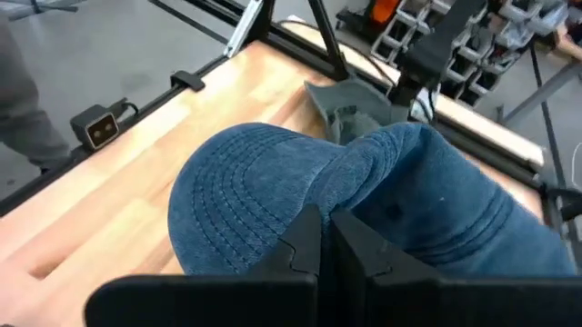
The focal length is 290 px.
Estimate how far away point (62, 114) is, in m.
1.396
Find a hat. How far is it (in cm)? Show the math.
Location: (264, 171)
Edges: (170, 198), (513, 199)
Size in the image = sqrt((513 - 170)**2 + (199 - 198)**2) = 343 px
Real size ~ 16.7 cm
Depth = focal length * real size / size in the image = 290 * 16.7 / 343 = 14.1 cm
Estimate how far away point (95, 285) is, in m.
0.315
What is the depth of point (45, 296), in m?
0.298
